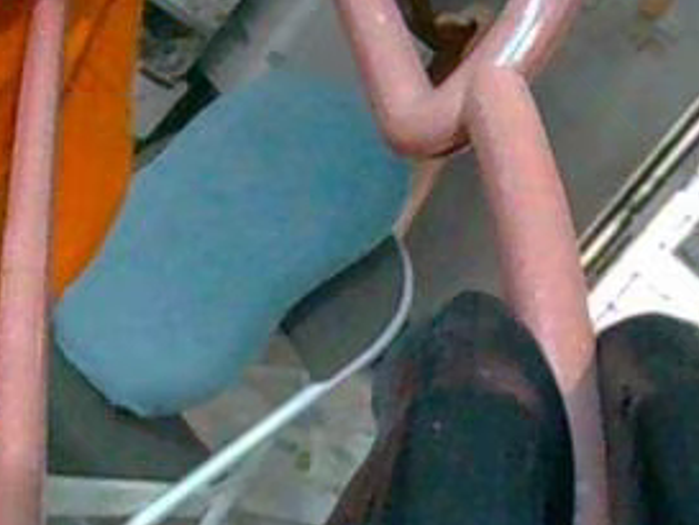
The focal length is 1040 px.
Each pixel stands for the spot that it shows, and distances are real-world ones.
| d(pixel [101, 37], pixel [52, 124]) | 10 cm |
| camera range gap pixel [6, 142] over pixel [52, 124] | 10 cm |
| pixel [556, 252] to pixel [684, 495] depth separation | 3 cm |
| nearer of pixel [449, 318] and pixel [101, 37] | pixel [449, 318] |
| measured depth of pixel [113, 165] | 35 cm |
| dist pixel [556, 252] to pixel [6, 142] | 26 cm |
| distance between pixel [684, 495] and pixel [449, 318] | 3 cm |
